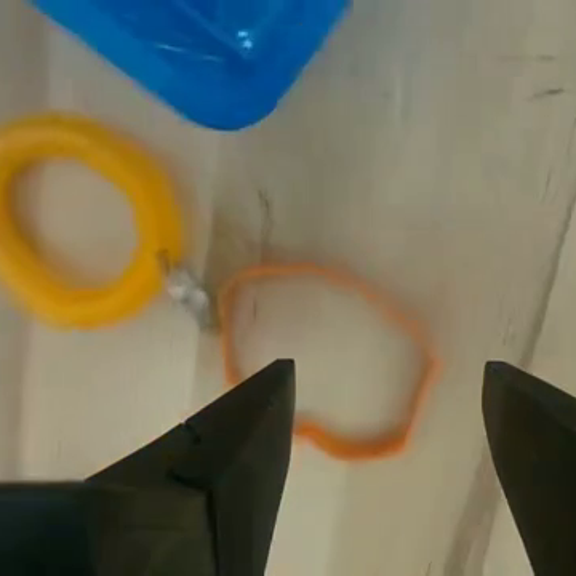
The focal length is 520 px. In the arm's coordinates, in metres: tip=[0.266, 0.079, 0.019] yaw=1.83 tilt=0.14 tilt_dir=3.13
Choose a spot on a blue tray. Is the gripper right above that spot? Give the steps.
Blue tray: at (170, 37)
Where the gripper would land: (384, 330)
Error right in the image ~ -0.036 m
Error up in the image ~ 0.060 m
Image right, in the arm's axes = (cos(yaw), sin(yaw)) = (cos(1.83), sin(1.83)) = (-0.256, 0.967)
Image up, in the arm's axes = (-sin(yaw), cos(yaw)) = (-0.967, -0.256)
Move = error right * image right + error up * image up = -0.036 * (-0.256, 0.967) + 0.060 * (-0.967, -0.256) = (-0.049, -0.050) m
Goal = tip + move = (0.266, 0.079) + (-0.049, -0.050) = (0.217, 0.029) m
Length of the move = sqrt((-0.049)**2 + (-0.050)**2) = 0.070 m
Lined up (within 0.02 m)? 0.070 >= 0.02, so no
